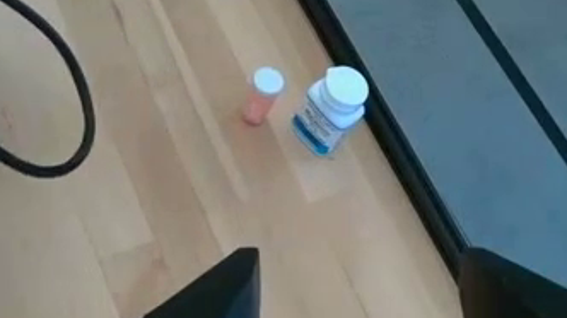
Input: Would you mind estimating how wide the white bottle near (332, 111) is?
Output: about 50 millimeters
